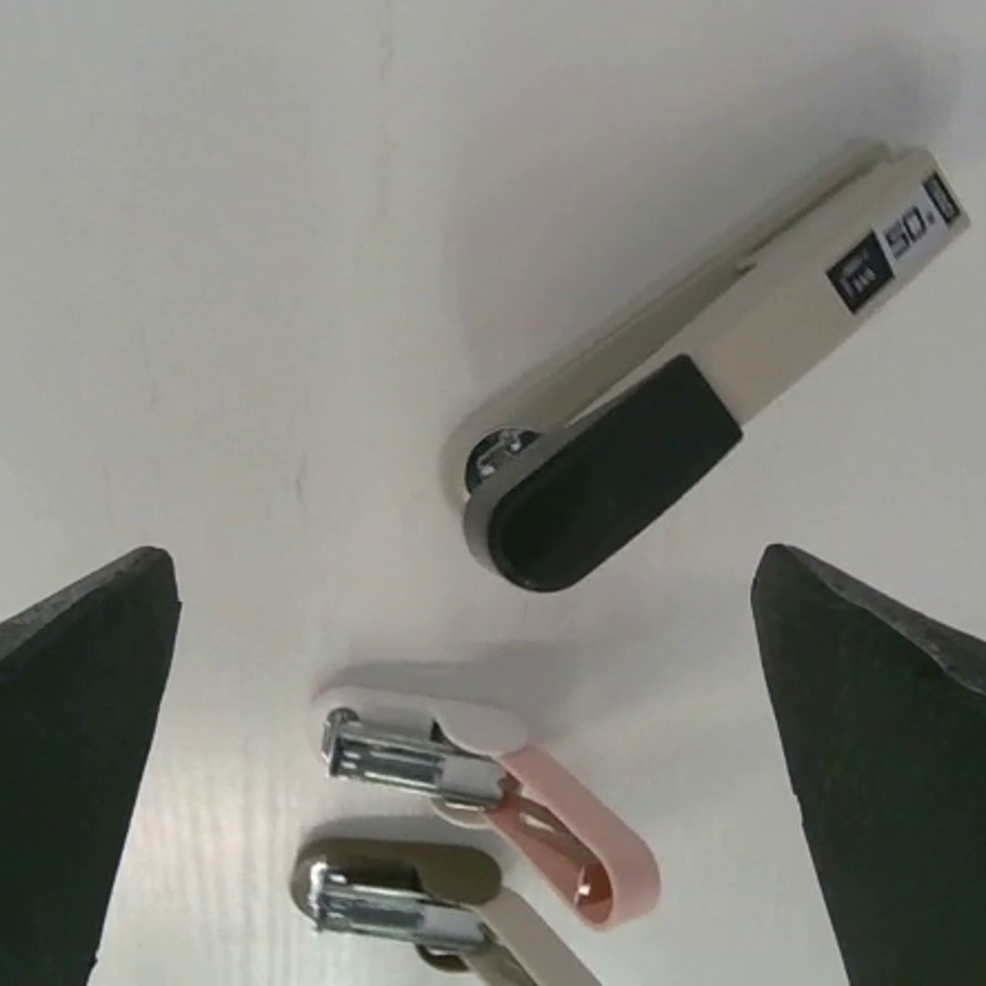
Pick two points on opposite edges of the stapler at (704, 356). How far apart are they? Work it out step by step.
Physical span ≈ 14.5 cm
Endpoints: (468, 543), (937, 173)
Span in the image = sqrt((937 - 468)^2 + (543 - 173)^2) = 597 px
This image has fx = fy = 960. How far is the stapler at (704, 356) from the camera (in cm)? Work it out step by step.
Distance from the camera = focal length * physical span / span in the image = 960 * 14.5 / 597 = 23.3 cm
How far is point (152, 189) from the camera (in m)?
0.254
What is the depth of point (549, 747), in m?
0.300
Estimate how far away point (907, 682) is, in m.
0.097
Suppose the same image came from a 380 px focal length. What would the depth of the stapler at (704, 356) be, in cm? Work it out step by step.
Distance from the camera = focal length * physical span / span in the image = 380 * 14.5 / 597 = 9.2 cm
